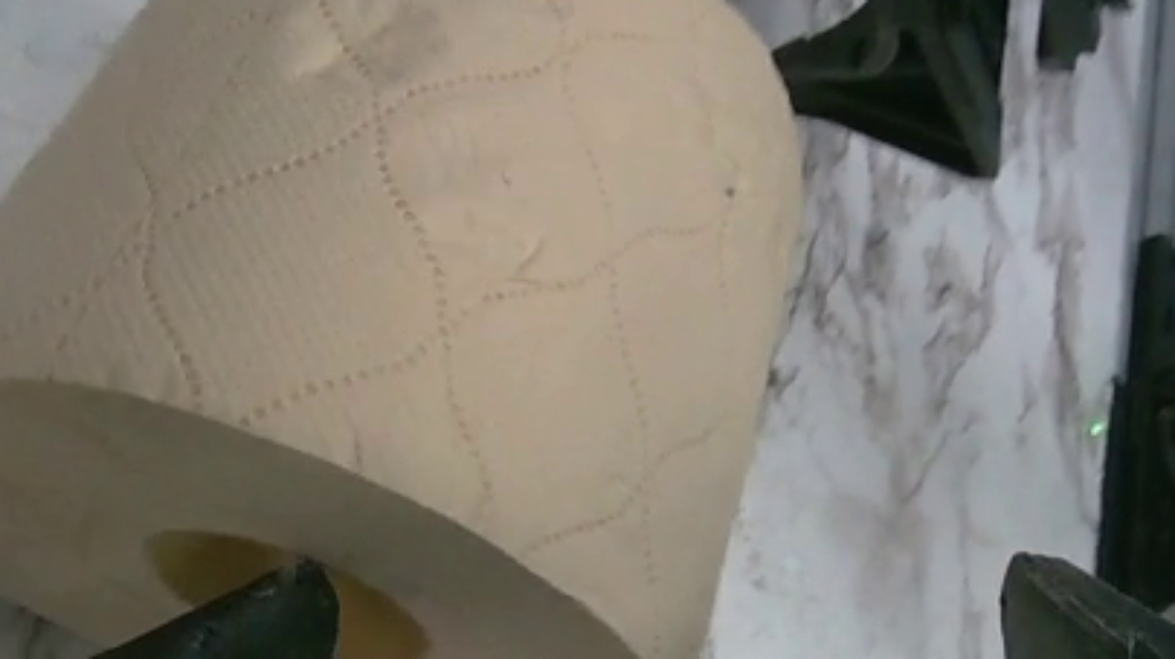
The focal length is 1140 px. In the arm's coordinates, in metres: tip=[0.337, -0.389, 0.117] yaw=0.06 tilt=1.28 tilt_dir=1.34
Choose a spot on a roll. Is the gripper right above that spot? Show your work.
Roll: at (387, 274)
Spot straight below the gripper: (669, 583)
Offset right in the image ≈ -0.046 m
Offset up in the image ≈ 0.028 m
Image right, in the arm's axes = (cos(yaw), sin(yaw)) = (cos(0.06), sin(0.06)) = (0.998, 0.060)
Image up, in the arm's axes = (-sin(yaw), cos(yaw)) = (-0.060, 0.998)
Move = offset right × image right + offset up × image up = -0.046 × (0.998, 0.060) + 0.028 × (-0.060, 0.998) = (-0.048, 0.025) m
Target = tip + move = (0.337, -0.389) + (-0.048, 0.025) = (0.289, -0.364) m
Distance to move = √((-0.048)² + 0.025²) = 0.054 m
Lined up (within 0.02 m)? 0.054 ≥ 0.02, so no
